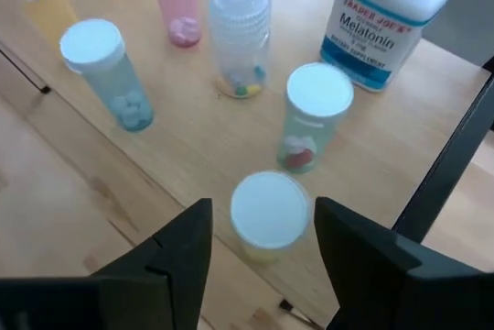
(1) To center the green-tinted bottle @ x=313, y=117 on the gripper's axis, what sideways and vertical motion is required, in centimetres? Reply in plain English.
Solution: To line the gripper up with the green-tinted bottle @ x=313, y=117 in its own frame, it should move 1.6 centimeters right and 3.2 centimeters up.
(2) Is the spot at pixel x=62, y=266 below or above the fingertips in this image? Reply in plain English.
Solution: The spot at pixel x=62, y=266 appears below the fingertips in the image.
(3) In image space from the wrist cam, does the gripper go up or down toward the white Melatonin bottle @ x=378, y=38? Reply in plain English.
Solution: For the fingers to point right at the white Melatonin bottle @ x=378, y=38, the wrist-cam view says move up.
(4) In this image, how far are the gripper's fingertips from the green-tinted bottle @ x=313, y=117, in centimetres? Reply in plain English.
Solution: Measured at the fingertips, my distance to the green-tinted bottle @ x=313, y=117 is 4.0 centimeters.
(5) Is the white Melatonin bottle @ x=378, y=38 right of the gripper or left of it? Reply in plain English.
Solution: To center on the white Melatonin bottle @ x=378, y=38, the arm must translate right.
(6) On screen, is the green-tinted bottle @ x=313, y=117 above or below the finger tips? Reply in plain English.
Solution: In the shot, the green-tinted bottle @ x=313, y=117 is above the finger tips.
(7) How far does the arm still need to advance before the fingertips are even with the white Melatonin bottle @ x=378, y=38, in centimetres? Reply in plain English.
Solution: The approach depth from the fingertips to the white Melatonin bottle @ x=378, y=38 is about 7.4 centimeters.
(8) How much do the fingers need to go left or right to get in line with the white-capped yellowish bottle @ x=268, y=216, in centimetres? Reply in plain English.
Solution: The left-right offset of the white-capped yellowish bottle @ x=268, y=216 with respect to the end effector is 0.2 centimeters left.
